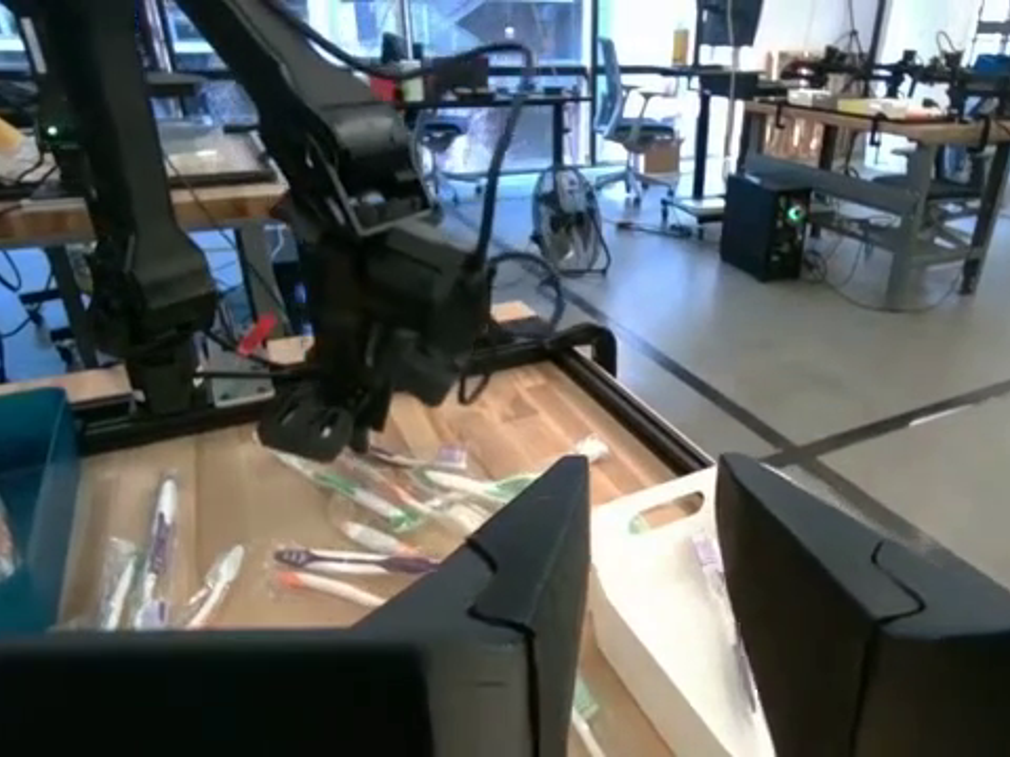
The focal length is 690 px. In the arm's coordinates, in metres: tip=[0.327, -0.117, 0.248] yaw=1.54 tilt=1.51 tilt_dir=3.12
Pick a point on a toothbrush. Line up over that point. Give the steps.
Toothbrush: at (295, 579)
Where the gripper would land: below the image
Error right in the image ≈ -0.214 m
Error up in the image ≈ 0.254 m
Image right, in the arm's axes = (cos(yaw), sin(yaw)) = (cos(1.54), sin(1.54)) = (0.031, 1.000)
Image up, in the arm's axes = (-sin(yaw), cos(yaw)) = (-1.000, 0.031)
Move = error right × image right + error up × image up = -0.214 × (0.031, 1.000) + 0.254 × (-1.000, 0.031) = (-0.261, -0.206) m
Target = tip + move = (0.327, -0.117) + (-0.261, -0.206) = (0.066, -0.323) m
Distance to move = √((-0.261)² + (-0.206)²) = 0.333 m
Lined up to begin with (within 0.02 m)? 0.333 ≥ 0.02, so no
